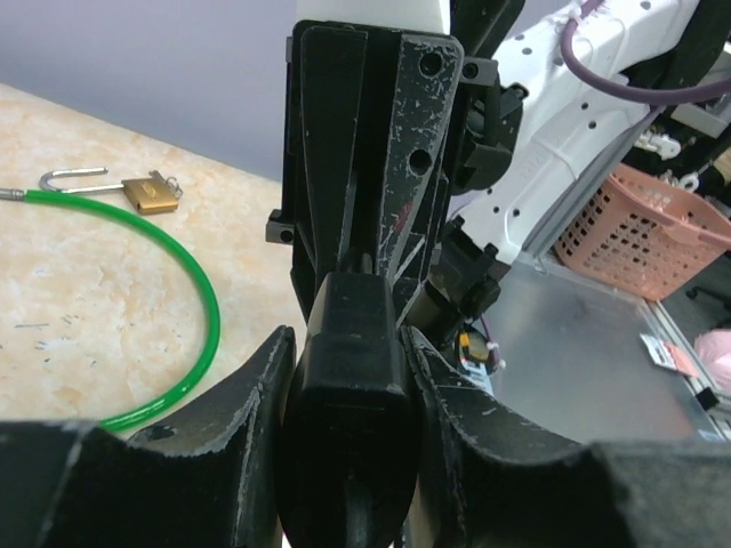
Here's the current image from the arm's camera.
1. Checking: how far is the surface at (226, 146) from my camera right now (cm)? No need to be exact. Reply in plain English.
In camera coordinates, the surface at (226, 146) has a depth of 77 centimetres.
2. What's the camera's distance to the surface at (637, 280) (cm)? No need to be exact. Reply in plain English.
In camera coordinates, the surface at (637, 280) has a depth of 92 centimetres.
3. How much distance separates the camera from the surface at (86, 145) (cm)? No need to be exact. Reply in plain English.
The surface at (86, 145) is at a depth of 61 centimetres.
